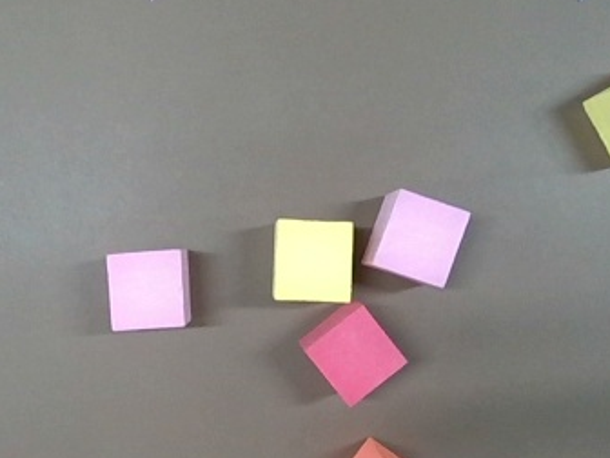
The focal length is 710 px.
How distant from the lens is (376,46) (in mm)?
629

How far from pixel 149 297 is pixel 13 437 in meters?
0.196

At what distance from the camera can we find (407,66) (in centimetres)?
63.0

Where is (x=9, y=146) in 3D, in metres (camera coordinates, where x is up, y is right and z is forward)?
(0.072, -0.257, 0.602)

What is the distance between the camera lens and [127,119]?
611 millimetres

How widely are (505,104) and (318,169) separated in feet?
0.553

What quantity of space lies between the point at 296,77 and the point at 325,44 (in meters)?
0.037

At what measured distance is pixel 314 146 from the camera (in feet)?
2.045

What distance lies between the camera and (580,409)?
0.635 m

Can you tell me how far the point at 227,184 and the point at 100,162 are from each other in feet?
0.368

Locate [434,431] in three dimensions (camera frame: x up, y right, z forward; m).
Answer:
(-0.181, 0.115, 0.626)

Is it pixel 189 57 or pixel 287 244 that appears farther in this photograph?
pixel 189 57

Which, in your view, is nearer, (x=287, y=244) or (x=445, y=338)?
(x=287, y=244)

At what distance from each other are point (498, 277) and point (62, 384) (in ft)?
1.301

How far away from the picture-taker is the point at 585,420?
63.5cm

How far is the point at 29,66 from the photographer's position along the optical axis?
0.605 metres

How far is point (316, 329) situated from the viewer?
0.602 m

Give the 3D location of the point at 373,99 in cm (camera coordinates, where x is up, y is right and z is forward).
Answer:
(10.9, 5.6, 62.8)

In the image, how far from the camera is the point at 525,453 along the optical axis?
631mm

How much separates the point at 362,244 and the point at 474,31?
202 mm

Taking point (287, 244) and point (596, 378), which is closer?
point (287, 244)
